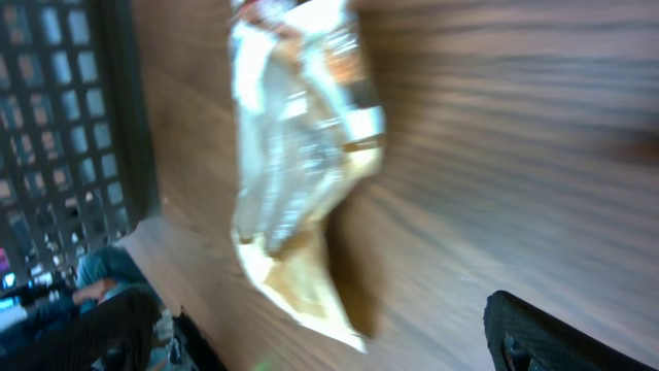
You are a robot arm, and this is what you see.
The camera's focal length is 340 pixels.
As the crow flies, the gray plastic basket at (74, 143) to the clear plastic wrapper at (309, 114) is 32 centimeters.
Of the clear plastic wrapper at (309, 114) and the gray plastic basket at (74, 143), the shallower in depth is the clear plastic wrapper.
